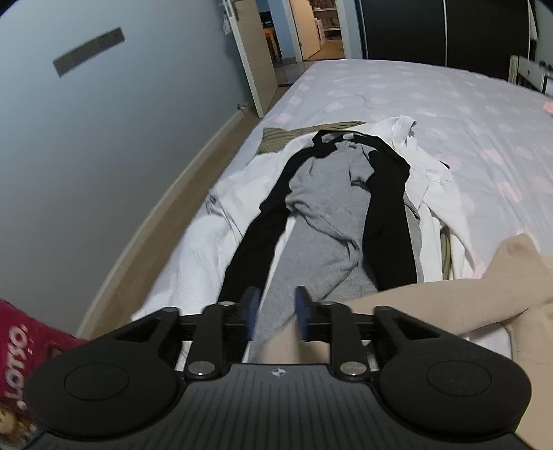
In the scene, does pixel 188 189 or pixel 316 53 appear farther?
pixel 316 53

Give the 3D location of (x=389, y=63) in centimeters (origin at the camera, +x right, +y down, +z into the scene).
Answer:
(60.7, -90.9, 109.7)

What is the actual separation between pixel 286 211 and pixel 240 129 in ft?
5.934

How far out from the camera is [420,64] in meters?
1.050

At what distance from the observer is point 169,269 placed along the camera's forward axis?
0.491 metres

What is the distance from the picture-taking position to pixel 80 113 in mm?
809

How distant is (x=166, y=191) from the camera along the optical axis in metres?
1.424

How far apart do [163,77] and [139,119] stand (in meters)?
0.306

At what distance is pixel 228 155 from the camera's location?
1725 mm

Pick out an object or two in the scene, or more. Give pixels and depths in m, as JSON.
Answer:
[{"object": "white shirt", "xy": [429, 194], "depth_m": 0.372}, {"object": "grey garment", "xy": [325, 222], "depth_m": 0.273}, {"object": "beige sweater", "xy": [449, 301], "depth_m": 0.211}]

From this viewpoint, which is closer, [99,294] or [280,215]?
[280,215]

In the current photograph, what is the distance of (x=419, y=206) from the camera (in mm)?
340

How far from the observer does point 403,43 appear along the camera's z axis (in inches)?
64.29

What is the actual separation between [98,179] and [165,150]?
1.519 ft

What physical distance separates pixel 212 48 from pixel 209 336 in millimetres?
1942

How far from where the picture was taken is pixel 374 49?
5.884 feet

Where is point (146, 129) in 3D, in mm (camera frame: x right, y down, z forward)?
(-715, -539, 1192)

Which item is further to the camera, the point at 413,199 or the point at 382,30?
the point at 382,30
